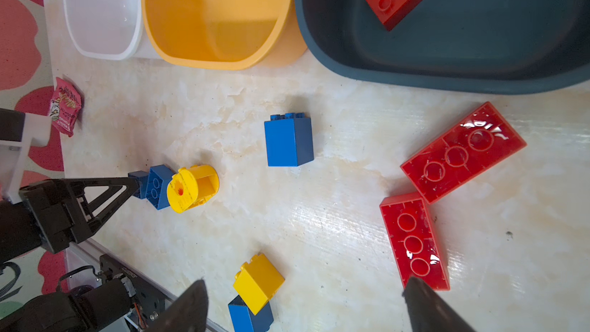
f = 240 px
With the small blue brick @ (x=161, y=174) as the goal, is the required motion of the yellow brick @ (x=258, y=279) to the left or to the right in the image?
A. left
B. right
A. left
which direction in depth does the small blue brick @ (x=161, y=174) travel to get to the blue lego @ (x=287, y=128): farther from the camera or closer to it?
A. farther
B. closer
B. closer
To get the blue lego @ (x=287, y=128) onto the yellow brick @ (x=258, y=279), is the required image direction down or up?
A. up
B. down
B. down
